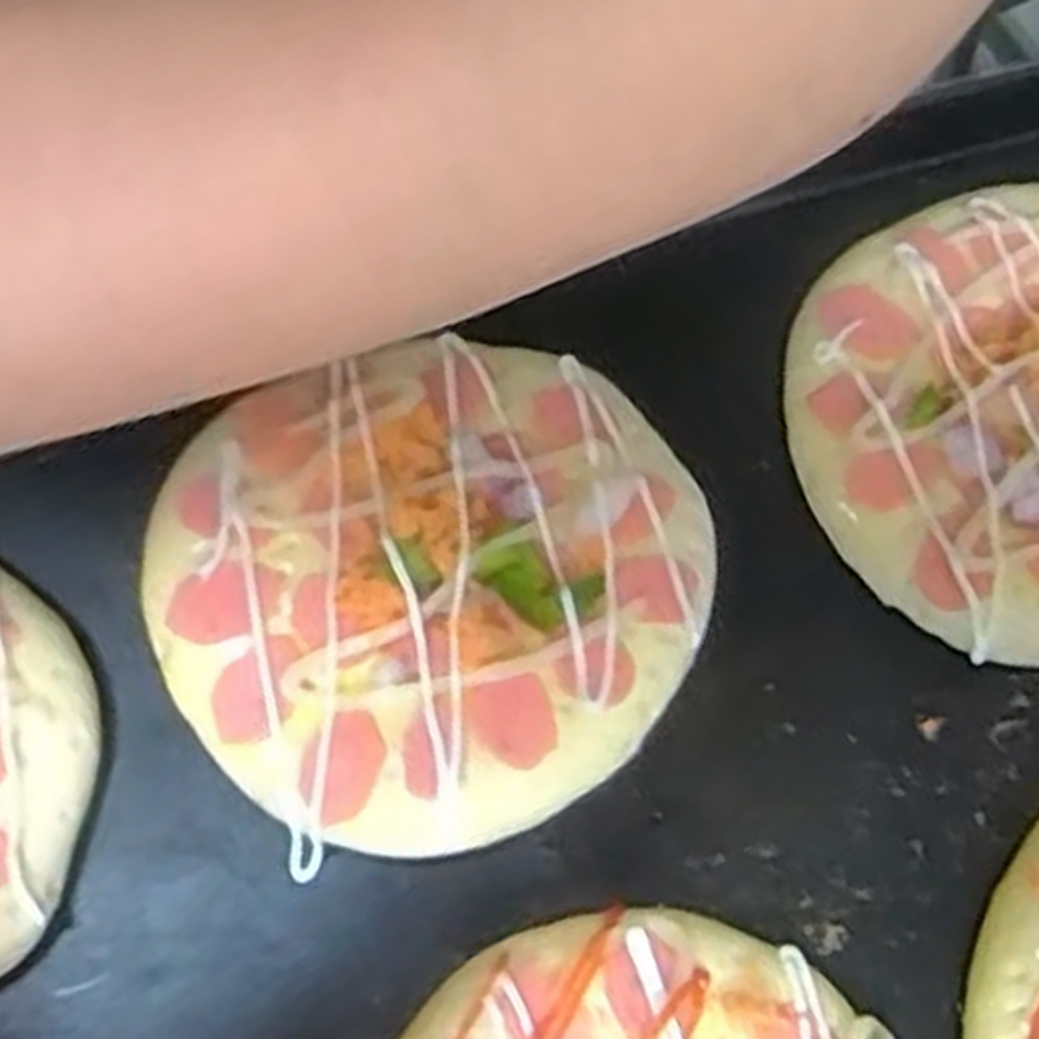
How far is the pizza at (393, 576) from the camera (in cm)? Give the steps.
Edges: (141, 605), (713, 605)
Physical span ≈ 16.1 cm
Apparent span = 713 - 141 = 572 px
Focal length ≈ 1410 px
Distance = focal length * physical span / apparent span = 1410 * 16.1 / 572 = 39.7 cm
